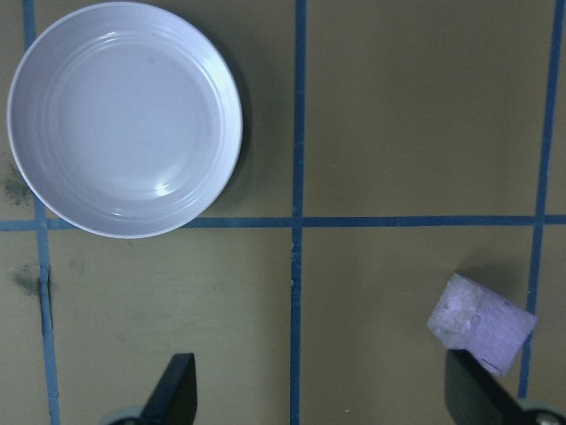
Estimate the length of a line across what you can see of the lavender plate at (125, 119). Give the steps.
True span: about 20.1 cm
Opposite edges: (6, 120), (242, 120)
Apparent span = 242 - 6 = 236 px
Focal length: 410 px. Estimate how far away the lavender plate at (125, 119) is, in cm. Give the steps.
Distance = focal length * true span / apparent span = 410 * 20.1 / 236 = 34.9 cm
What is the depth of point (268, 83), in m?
0.378
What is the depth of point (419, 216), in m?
0.401
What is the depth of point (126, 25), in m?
0.353
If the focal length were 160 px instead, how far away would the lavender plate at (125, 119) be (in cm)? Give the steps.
Distance = focal length * true span / apparent span = 160 * 20.1 / 236 = 13.6 cm
